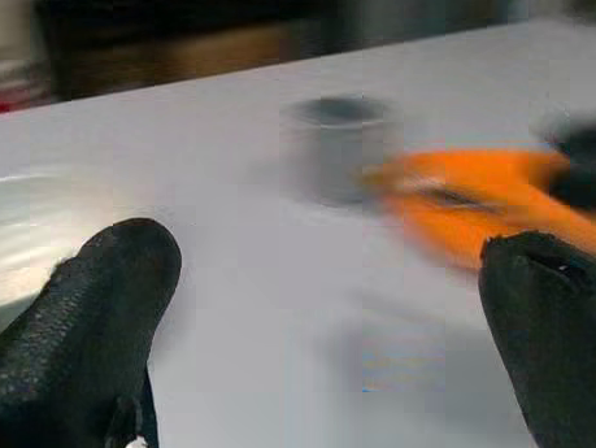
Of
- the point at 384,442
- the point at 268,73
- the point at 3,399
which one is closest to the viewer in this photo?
the point at 3,399

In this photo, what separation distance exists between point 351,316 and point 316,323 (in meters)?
0.024

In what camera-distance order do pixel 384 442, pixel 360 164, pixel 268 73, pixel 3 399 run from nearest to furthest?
pixel 3 399 < pixel 384 442 < pixel 360 164 < pixel 268 73

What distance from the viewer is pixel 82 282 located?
72 mm

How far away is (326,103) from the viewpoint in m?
0.473

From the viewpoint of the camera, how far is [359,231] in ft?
1.392

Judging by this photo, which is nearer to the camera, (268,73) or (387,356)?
(387,356)

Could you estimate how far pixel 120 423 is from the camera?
73 millimetres

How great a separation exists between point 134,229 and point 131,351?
0.023 meters

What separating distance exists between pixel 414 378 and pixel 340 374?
4.2cm

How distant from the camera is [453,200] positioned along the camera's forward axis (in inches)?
17.91

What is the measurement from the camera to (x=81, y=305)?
68mm

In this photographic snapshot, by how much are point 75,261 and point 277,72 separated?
0.806 m

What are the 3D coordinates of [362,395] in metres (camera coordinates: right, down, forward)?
(0.036, 0.094, 0.295)

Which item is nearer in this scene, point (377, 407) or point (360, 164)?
point (377, 407)

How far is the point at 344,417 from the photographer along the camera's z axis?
0.283 meters

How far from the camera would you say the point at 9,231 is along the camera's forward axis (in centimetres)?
36.4

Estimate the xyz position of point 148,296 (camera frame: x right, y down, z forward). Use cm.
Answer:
(-2.5, 1.2, 8.7)

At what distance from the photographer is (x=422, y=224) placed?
424 mm

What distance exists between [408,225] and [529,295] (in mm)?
347

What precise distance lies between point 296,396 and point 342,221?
17.6cm

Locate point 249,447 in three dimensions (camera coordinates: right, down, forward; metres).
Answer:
(-0.024, 0.112, 0.269)

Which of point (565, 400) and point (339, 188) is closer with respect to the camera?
point (565, 400)
